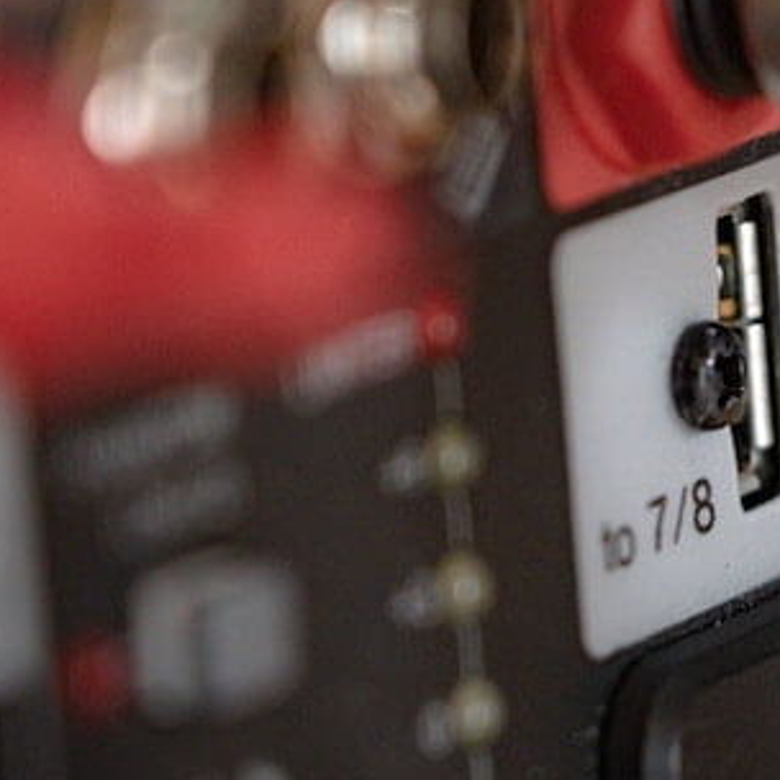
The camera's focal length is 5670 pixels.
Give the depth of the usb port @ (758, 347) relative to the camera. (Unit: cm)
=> Its depth is about 27 centimeters.
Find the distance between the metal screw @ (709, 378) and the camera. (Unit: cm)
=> It's 27 centimeters away.
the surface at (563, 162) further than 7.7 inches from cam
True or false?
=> True.
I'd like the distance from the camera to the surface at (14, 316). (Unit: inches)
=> It's 9 inches away.
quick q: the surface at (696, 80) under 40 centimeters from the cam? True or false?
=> True.
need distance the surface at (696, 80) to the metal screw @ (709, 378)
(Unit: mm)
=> About 15 millimeters.
